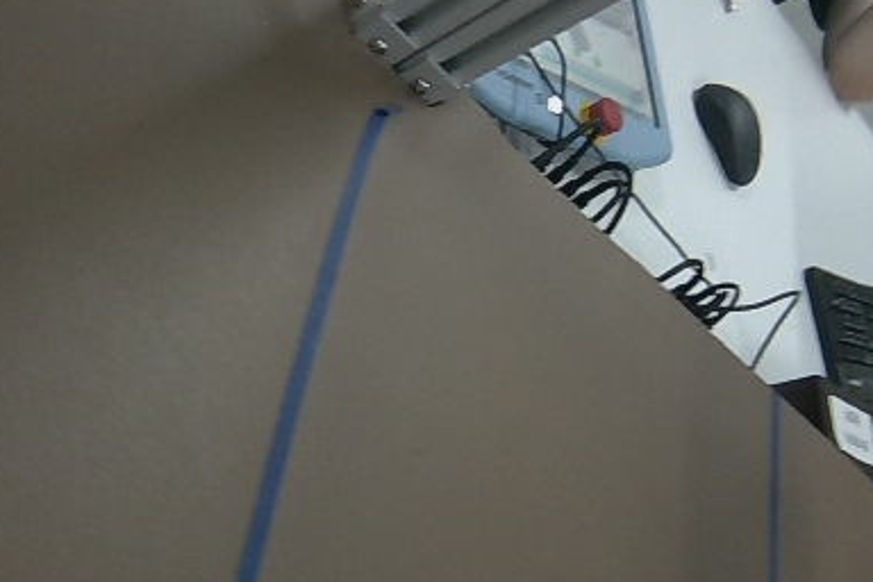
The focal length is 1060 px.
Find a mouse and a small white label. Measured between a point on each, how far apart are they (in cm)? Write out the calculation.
Mouse: pixel (726, 114), depth ≈ 104.7 cm
Small white label: pixel (851, 423), depth ≈ 94.1 cm
Gap in the image plane ≈ 30.4 cm
Depth gap = 104.7 - 94.1 = 10.6 cm
Straight-line distance = sqrt(gap in the image plane^2 + depth gap^2) = sqrt(30.4^2 + 10.6^2) = 32.2 cm
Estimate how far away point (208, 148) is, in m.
0.45
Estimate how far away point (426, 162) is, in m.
0.56
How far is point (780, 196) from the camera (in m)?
1.15
